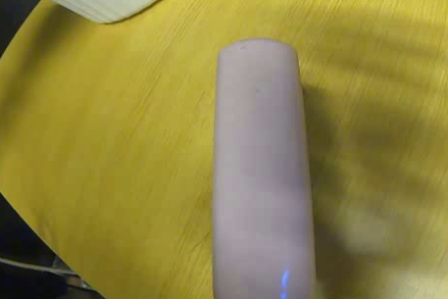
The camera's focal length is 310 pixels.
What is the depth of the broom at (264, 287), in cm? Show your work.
Real size: about 3.3 cm
Opposite edges: (214, 289), (314, 287)
Size in the image = sqrt((314 - 214)^2 + (289 - 287)^2) = 100 px
Depth = focal length * real size / size in the image = 310 * 3.3 / 100 = 10.2 cm
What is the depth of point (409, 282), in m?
0.17
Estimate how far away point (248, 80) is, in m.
0.11
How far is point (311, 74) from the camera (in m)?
0.20
